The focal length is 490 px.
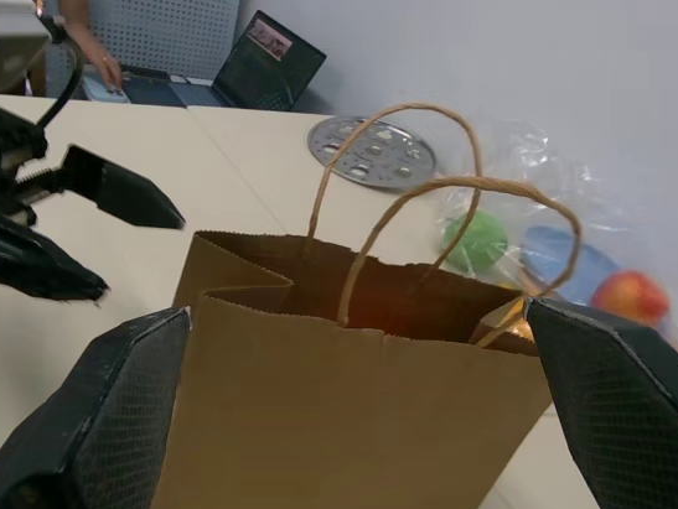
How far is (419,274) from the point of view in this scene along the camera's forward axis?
27.0 centimetres

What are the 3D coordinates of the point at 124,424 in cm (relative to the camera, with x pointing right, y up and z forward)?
(-3.0, -2.4, 6.6)

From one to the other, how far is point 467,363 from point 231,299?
12.2cm

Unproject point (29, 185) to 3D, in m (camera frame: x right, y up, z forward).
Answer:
(-0.157, 0.035, 0.238)

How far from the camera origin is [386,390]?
0.798 feet

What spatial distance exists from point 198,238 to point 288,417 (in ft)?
0.321

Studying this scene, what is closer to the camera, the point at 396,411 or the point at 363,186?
the point at 396,411

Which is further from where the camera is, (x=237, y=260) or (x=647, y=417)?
(x=237, y=260)

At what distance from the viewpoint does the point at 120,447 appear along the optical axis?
65mm

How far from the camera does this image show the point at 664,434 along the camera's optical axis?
64 millimetres

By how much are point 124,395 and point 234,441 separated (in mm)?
187

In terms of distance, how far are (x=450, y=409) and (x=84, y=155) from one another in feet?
0.770

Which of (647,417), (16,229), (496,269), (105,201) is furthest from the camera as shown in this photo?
(496,269)

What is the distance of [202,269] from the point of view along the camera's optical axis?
0.223 meters

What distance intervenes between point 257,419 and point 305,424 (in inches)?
0.99

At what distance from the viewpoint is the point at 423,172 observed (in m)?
0.773

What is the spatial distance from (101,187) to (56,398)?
0.215 m

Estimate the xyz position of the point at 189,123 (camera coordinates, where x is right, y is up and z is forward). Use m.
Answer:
(-0.219, 0.192, 0.703)

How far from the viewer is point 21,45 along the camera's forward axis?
20.2cm

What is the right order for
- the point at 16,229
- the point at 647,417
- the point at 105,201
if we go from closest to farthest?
the point at 647,417
the point at 16,229
the point at 105,201

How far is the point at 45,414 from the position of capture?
0.060 meters

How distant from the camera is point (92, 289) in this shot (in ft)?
0.595

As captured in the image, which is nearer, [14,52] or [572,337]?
[572,337]
